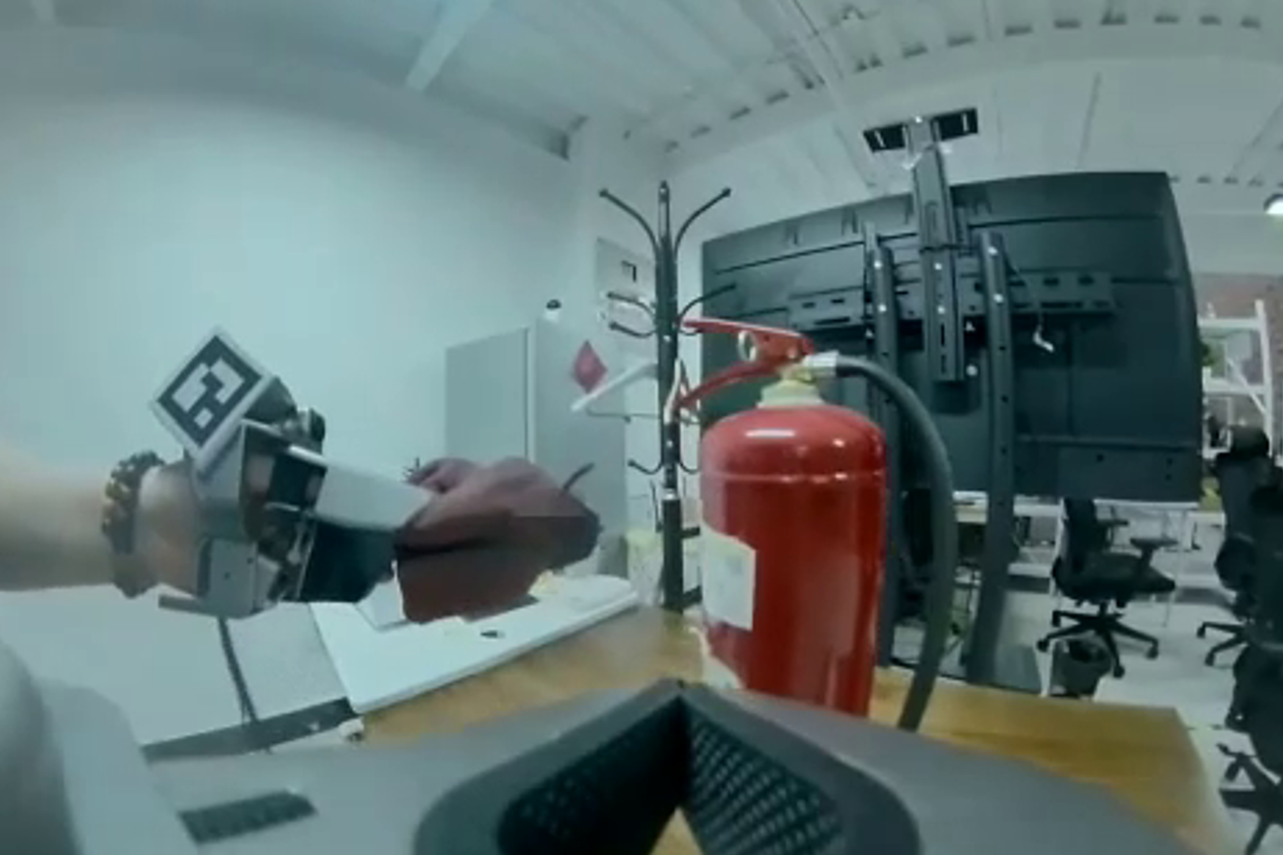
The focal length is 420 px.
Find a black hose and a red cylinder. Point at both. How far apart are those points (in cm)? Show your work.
Black hose: pixel (937, 612), depth: about 22.2 cm
Red cylinder: pixel (792, 478), depth: about 22.8 cm
Gap across the image: about 12.3 cm
Depth gap = 22.8 - 22.2 = 0.6 cm
Total distance = sqrt(gap across the image^2 + depth gap^2) = sqrt(12.3^2 + 0.6^2) = 12.3 cm
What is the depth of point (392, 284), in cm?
142.0
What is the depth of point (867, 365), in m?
0.242
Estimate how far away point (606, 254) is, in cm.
211.1
